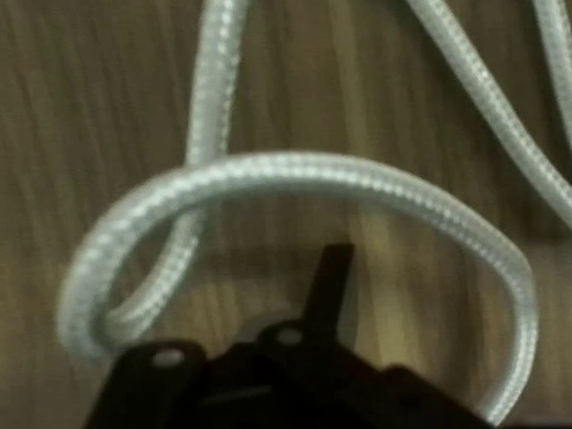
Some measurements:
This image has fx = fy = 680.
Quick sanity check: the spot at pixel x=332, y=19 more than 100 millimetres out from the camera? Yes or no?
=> Yes
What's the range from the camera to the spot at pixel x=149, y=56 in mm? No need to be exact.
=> About 151 millimetres
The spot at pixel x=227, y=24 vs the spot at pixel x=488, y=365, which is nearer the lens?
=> The spot at pixel x=227, y=24
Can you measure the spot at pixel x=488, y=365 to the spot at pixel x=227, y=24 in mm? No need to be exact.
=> About 99 millimetres
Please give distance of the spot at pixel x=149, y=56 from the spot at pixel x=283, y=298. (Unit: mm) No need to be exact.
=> About 62 millimetres
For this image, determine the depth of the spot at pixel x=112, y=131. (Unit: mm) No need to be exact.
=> About 158 millimetres
